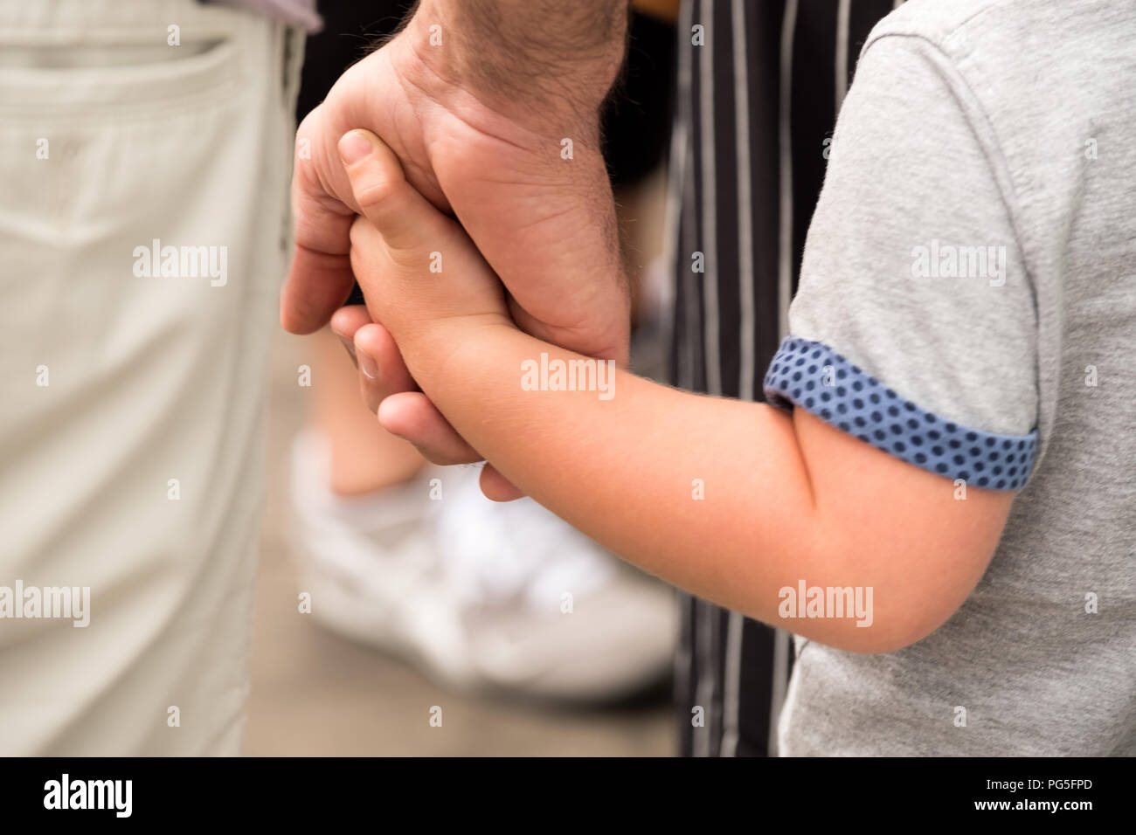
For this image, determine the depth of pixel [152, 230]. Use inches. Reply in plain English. Depth: 22.0 inches.
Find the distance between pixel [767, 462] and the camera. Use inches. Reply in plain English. 18.5 inches.
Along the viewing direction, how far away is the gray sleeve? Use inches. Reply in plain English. 17.6 inches or so.
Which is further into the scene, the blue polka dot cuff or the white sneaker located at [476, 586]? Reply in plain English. I'd go with the white sneaker.
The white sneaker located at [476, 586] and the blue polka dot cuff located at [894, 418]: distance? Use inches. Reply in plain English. Estimated: 23.0 inches.
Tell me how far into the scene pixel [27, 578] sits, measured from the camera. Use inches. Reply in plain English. Depth: 21.3 inches.
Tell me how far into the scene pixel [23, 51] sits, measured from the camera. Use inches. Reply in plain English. Somewhere near 20.4 inches.
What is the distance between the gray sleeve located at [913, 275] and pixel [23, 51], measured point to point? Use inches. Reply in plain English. Around 10.9 inches, point to point.
